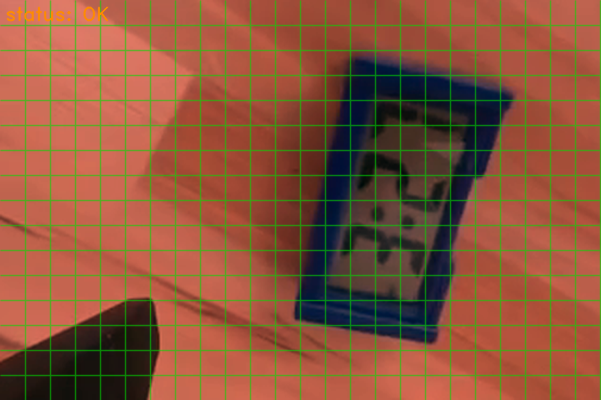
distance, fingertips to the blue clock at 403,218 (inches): 1.7
